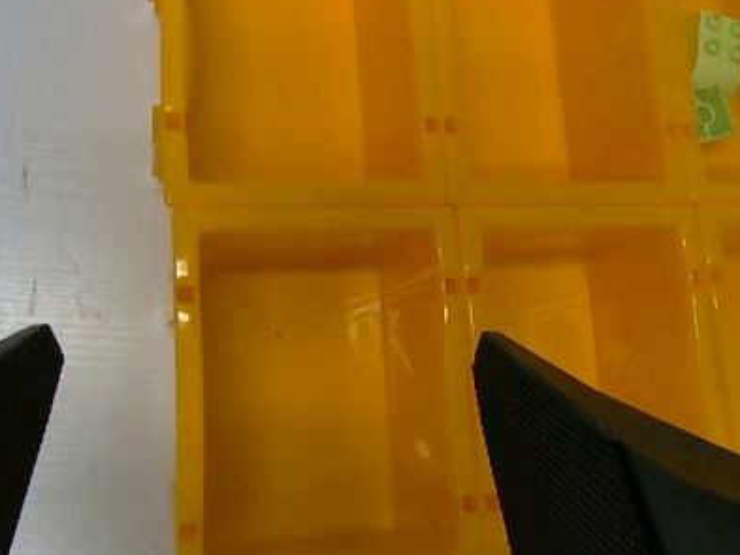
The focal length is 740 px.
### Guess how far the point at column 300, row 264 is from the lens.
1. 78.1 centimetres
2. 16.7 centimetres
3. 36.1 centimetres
3

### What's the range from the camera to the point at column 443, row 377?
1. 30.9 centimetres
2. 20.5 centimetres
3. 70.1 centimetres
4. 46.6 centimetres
1

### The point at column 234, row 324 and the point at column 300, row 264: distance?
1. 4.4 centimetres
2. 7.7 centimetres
1

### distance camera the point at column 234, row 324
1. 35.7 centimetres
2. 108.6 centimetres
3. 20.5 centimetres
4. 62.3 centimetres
1

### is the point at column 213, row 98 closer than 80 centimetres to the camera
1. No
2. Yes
2

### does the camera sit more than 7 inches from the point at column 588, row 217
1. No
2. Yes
2

